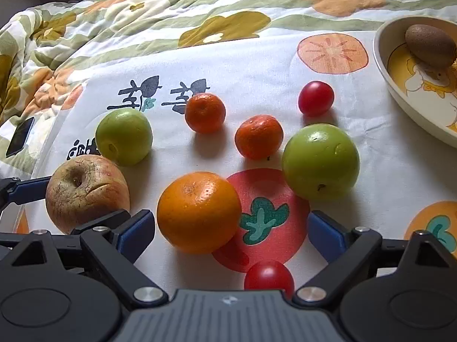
The big orange at (199,212) is approximately 2.3 inches in width.
The kiwi at (430,44) appears at a camera distance of 8.7 inches.
From the big orange at (199,212) to the bowl at (452,105) it is 10.0 inches.
Between the big orange at (199,212) and the bowl at (452,105), the more distant from the lens is the bowl.
